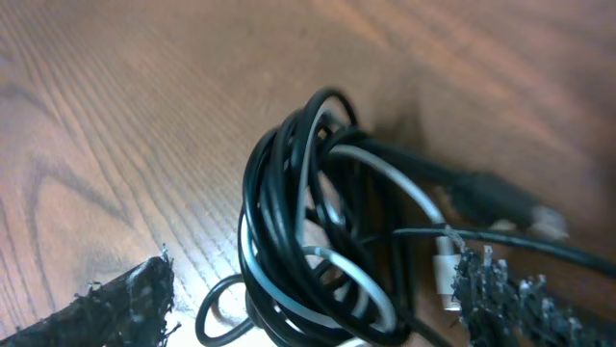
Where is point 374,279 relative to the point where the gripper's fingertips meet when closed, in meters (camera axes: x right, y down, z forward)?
(0.023, 0.001, 0.008)

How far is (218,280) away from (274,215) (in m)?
0.10

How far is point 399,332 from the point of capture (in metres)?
0.10

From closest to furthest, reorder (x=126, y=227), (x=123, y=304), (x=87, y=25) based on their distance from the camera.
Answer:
(x=123, y=304)
(x=126, y=227)
(x=87, y=25)

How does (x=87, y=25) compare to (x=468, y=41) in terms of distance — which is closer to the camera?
(x=468, y=41)

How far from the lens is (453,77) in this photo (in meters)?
0.16

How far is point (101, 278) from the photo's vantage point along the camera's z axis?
194 millimetres

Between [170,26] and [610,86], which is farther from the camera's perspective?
[170,26]

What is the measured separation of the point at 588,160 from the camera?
5.32 inches

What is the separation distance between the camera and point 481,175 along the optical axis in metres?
0.15

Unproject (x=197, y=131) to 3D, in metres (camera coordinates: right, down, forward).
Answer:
(-0.069, -0.026, 0.201)

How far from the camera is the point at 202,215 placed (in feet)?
0.60

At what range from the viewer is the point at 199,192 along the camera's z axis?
189 mm

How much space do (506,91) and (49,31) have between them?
360 mm

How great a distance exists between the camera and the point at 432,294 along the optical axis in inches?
5.51

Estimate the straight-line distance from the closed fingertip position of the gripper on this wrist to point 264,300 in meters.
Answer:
0.01

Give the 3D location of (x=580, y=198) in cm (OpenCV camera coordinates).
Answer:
(11.8, 1.1, 13.3)

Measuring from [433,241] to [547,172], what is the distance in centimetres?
5.9

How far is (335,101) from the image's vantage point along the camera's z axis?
6.84 inches

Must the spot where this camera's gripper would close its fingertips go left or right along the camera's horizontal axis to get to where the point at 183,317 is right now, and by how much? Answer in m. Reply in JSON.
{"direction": "left", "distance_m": 0.067}

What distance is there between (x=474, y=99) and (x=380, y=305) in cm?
11.5

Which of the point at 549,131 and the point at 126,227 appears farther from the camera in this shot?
the point at 126,227

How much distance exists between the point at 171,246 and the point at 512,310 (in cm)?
17.1

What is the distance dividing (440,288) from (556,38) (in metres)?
0.13

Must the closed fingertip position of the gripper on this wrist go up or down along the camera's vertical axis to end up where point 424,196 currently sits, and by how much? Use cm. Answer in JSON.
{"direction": "up", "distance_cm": 2.4}

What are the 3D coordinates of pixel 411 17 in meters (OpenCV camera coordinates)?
(0.061, -0.088, 0.177)

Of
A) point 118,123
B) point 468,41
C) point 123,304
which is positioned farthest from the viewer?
point 118,123
